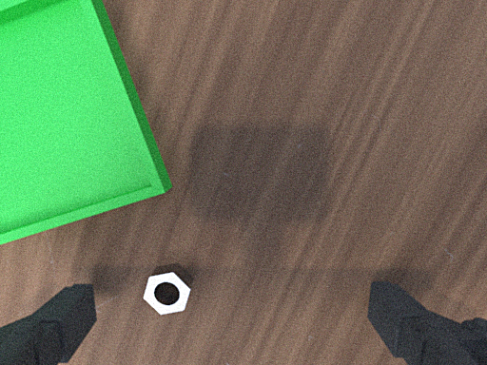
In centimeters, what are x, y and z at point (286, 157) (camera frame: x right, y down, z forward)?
(1.6, -0.9, 10.9)

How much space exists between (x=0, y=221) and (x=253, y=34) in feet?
0.395

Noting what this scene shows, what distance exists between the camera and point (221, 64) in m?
0.103

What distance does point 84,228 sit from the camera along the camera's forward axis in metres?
0.118

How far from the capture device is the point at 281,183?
111 millimetres

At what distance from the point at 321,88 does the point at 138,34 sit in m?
0.067

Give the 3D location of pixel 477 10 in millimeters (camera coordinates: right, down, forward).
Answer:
(78, -57, 97)

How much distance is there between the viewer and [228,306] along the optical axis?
0.123 m

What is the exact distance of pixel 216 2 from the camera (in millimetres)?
99

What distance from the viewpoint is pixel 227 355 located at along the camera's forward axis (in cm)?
12.7

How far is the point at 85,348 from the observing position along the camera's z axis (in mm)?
129

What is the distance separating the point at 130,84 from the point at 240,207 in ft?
0.194

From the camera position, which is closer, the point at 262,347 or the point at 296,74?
the point at 296,74

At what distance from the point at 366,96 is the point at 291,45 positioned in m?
0.032

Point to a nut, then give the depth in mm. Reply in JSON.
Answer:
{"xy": [163, 295], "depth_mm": 119}

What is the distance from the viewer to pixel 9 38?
0.332 ft

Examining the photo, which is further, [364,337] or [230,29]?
[364,337]
